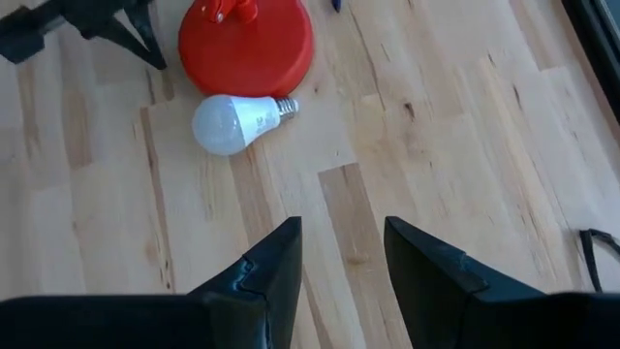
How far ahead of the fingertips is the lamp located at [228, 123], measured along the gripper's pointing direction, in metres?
approximately 0.191 metres

